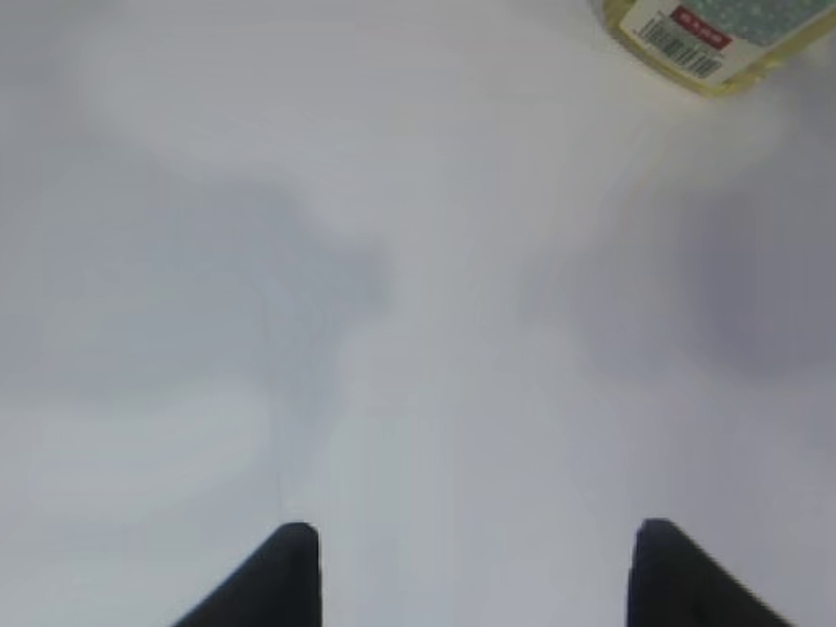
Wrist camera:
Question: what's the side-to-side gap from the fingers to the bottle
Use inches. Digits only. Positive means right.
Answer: +2.8

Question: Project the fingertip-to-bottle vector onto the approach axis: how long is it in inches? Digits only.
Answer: 6.1

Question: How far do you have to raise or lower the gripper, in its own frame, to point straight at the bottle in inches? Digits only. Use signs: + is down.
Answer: -2.9

